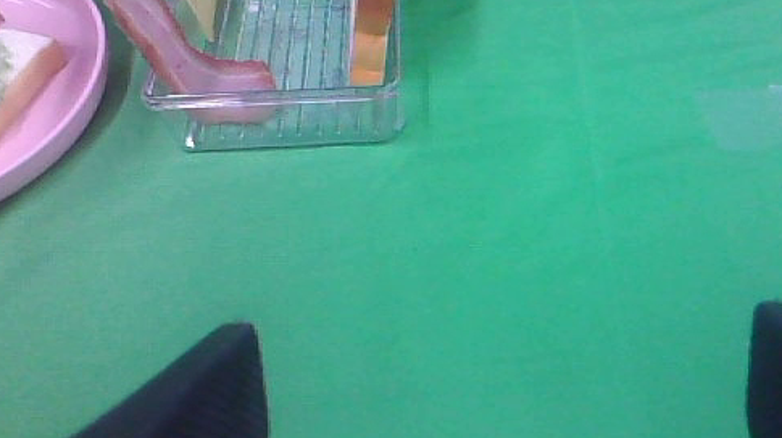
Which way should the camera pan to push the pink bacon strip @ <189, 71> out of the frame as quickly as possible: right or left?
Right
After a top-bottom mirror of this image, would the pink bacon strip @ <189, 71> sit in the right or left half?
Left
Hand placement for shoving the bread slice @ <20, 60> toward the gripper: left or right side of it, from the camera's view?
Left
